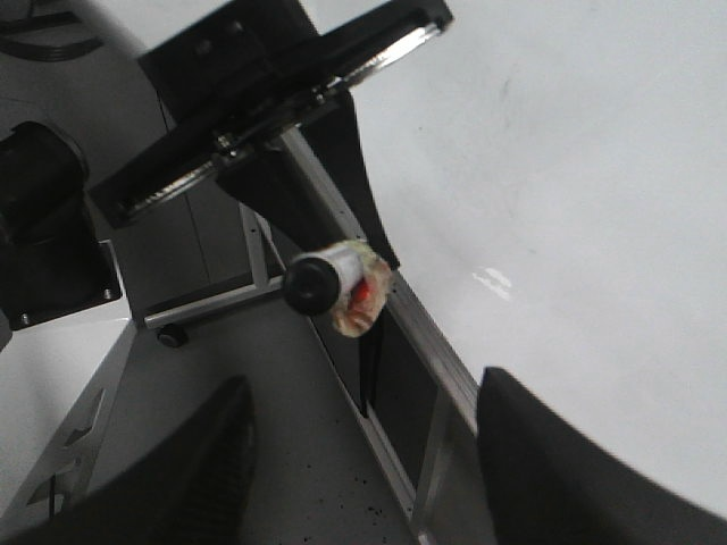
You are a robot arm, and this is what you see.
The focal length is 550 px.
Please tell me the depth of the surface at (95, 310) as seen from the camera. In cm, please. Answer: 51 cm
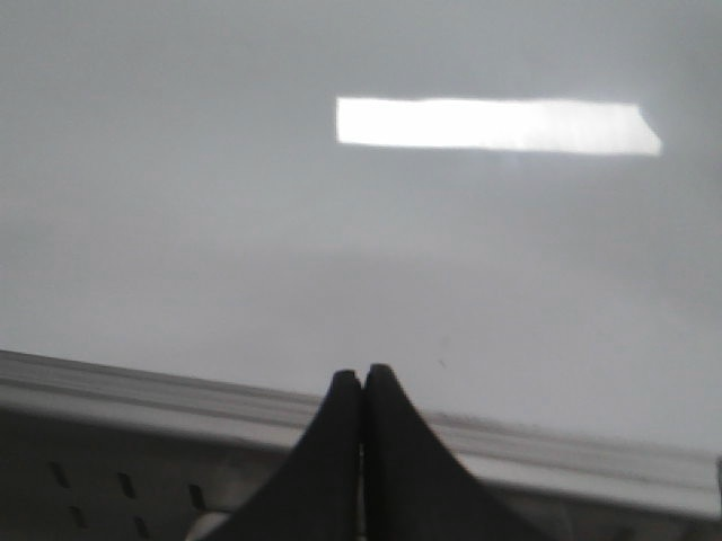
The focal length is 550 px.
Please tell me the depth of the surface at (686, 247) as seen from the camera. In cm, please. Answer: 22 cm
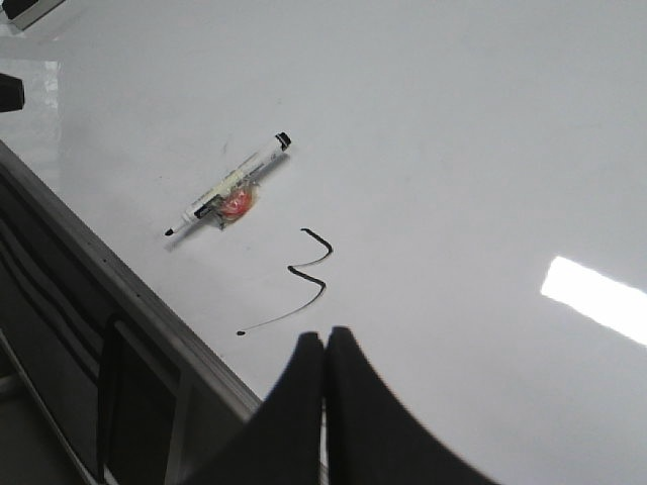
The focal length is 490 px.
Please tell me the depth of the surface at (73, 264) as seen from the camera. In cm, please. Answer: 58 cm
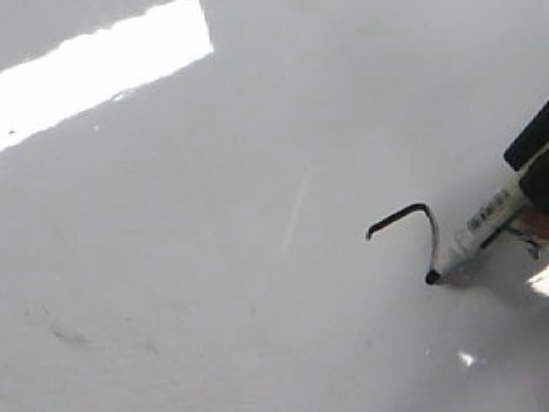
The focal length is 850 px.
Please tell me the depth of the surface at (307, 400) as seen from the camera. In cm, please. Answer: 34 cm
